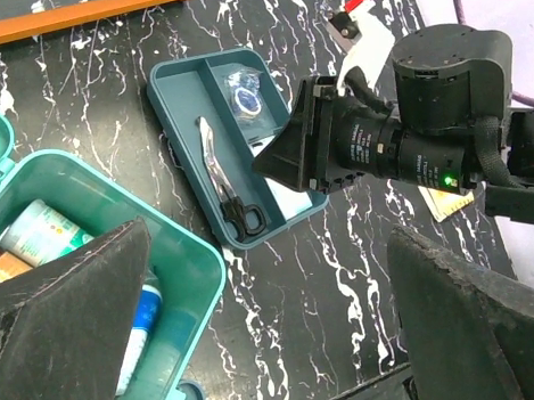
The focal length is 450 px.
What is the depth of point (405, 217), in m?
0.639
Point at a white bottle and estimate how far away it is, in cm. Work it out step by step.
Position in the image: (150, 299)
Endpoints: (126, 387), (156, 279)
Size in pixels = sqrt((156 - 126)**2 + (387 - 279)**2) = 112 px
Real size ~ 8.6 cm
Distance from the camera = focal length * real size / size in pixels = 450 * 8.6 / 112 = 34.6 cm
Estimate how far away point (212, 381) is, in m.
0.416
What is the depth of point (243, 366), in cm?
43.7
